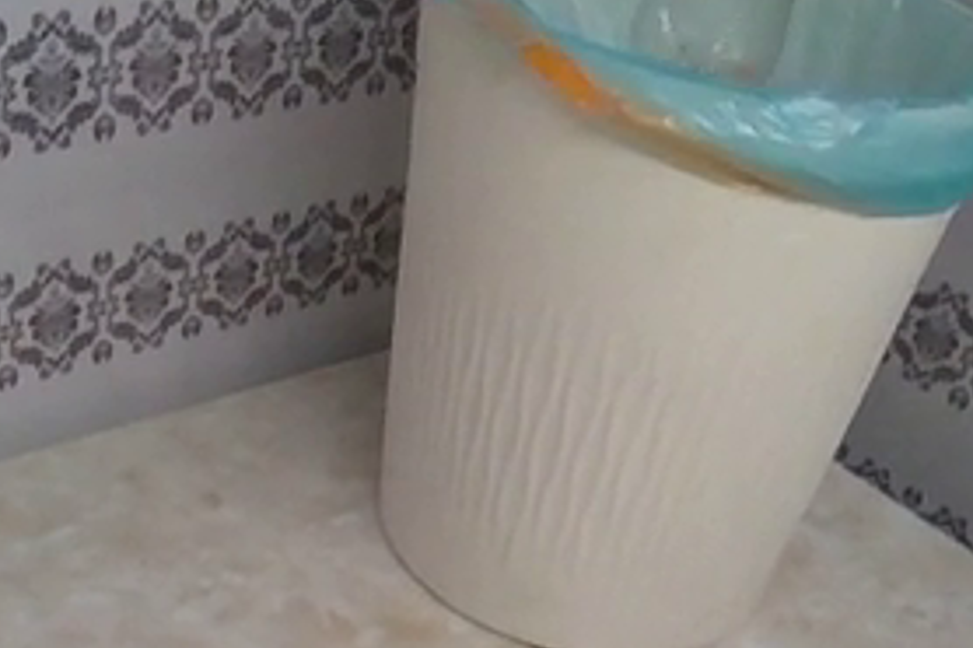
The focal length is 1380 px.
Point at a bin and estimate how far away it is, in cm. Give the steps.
Position in the image: (645, 376)
Endpoints: (400, 260), (905, 311)
Span in the image = sqrt((905 - 400)**2 + (311 - 260)**2) = 508 px
True span ~ 22.6 cm
Depth = focal length * true span / span in the image = 1380 * 22.6 / 508 = 61.4 cm
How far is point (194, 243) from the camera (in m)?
0.785
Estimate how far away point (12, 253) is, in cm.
71.2
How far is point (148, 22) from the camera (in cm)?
69.0
